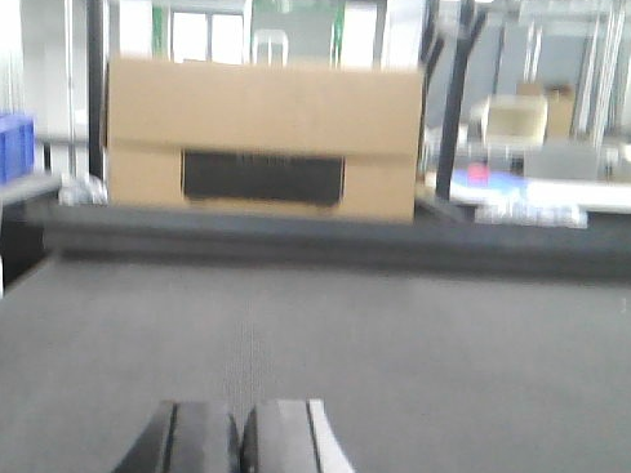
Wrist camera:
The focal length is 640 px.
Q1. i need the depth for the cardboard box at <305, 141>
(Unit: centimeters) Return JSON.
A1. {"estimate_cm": 94.5}

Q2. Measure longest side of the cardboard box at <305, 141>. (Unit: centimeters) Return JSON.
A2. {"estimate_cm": 46.6}

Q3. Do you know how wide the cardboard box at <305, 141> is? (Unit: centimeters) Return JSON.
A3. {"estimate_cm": 21.0}

